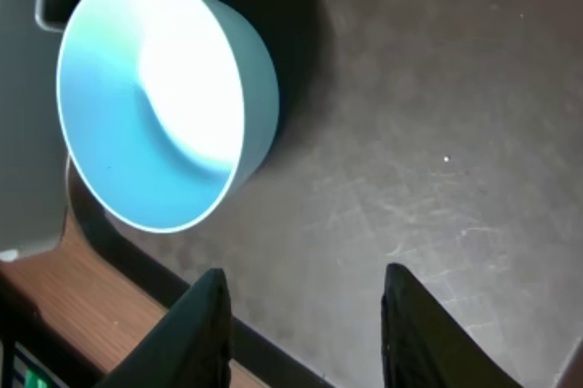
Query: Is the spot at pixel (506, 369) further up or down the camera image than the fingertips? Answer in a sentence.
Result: In the camera image, the spot at pixel (506, 369) appears further down.
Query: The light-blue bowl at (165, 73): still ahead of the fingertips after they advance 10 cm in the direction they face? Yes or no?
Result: yes
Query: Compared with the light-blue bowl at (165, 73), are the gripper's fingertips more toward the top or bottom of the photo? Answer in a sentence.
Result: The gripper's fingertips are closer to the bottom edge than the light-blue bowl at (165, 73).
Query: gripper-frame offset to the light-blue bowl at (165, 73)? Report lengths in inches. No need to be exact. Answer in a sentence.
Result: Measured from the fingertips in the tool frame, the light-blue bowl at (165, 73) lies 3 in left, 1 in down and 8 in forward.
